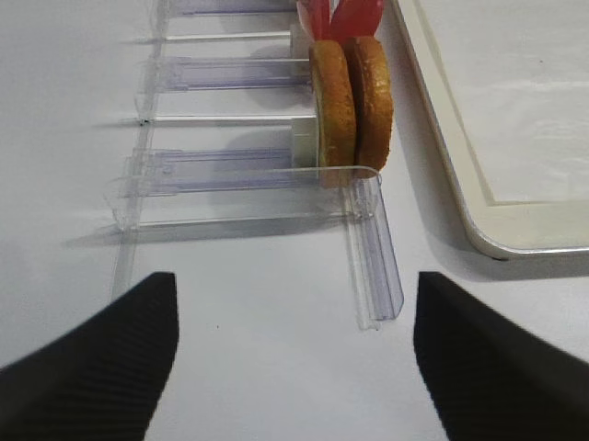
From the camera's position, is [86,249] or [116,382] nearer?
[116,382]

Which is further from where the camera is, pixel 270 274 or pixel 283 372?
pixel 270 274

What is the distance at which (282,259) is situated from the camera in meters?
0.312

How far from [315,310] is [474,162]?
176 mm

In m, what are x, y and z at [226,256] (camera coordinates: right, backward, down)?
(-0.048, -0.312, 0.040)

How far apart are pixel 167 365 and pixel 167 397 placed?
172 millimetres

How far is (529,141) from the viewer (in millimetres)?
371

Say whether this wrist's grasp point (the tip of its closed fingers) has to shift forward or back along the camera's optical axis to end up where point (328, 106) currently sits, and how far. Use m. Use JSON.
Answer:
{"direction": "forward", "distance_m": 0.143}

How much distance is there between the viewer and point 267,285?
30.1 centimetres

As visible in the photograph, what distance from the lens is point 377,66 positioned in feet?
0.877

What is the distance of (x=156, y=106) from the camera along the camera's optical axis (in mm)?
392

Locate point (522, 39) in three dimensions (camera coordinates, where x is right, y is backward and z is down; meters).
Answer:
(0.221, -0.444, -0.157)

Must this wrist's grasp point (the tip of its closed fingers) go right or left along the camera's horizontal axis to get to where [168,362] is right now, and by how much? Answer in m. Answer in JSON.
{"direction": "left", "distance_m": 0.033}

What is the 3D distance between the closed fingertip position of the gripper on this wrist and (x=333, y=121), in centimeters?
16.3

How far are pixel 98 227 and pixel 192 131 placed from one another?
107mm

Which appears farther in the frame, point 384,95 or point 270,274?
point 270,274

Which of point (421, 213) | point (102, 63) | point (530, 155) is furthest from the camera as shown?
point (102, 63)

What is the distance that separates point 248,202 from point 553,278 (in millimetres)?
217

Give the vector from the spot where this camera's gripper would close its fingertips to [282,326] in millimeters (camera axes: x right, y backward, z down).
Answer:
(-10, -165, 53)

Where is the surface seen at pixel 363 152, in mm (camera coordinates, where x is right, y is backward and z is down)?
(42, -278, -29)

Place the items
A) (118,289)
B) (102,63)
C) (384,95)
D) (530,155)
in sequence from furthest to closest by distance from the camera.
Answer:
(102,63) → (530,155) → (118,289) → (384,95)

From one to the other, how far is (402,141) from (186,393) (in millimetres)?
247

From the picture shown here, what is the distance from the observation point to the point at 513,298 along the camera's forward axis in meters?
0.298

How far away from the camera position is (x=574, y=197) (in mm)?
340

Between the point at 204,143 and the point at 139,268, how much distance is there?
11.6cm

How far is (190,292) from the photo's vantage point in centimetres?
29.8

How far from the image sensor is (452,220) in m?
0.330
